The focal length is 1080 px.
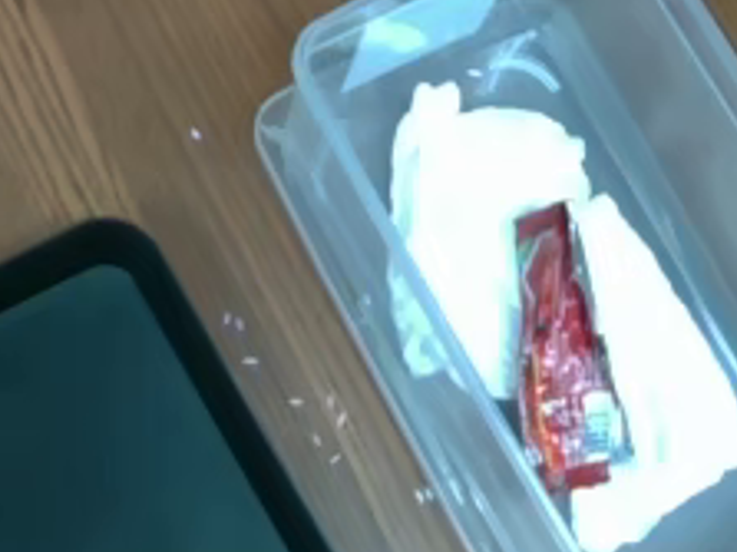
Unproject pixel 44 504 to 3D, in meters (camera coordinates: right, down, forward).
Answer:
(-0.141, 0.099, 0.456)

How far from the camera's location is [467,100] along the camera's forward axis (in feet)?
1.84

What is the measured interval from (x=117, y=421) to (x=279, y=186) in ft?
0.46

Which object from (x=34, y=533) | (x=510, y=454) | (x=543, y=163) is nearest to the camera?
(x=510, y=454)

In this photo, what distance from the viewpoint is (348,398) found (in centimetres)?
50.8

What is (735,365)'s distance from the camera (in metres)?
0.56

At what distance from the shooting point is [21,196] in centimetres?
49.3

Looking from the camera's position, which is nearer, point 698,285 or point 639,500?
point 639,500

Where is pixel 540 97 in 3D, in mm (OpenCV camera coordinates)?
(89, -92, 575)

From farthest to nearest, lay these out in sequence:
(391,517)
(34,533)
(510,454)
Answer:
1. (391,517)
2. (34,533)
3. (510,454)

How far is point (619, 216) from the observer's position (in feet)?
1.79

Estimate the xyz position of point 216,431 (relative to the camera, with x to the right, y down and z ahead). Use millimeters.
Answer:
(-70, 71, 484)

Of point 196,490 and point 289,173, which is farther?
point 289,173

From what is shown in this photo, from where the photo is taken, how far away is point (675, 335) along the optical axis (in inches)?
21.32

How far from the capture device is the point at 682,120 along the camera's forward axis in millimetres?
532

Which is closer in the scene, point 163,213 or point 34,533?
point 34,533

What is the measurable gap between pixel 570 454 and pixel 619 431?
28 mm

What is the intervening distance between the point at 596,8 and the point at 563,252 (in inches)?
4.96

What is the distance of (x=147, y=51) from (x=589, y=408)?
0.27 m

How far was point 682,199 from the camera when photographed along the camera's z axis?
1.845 ft

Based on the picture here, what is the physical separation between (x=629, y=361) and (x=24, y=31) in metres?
0.33

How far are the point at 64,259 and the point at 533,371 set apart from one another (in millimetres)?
221

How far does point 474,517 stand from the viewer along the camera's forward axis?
0.51 metres
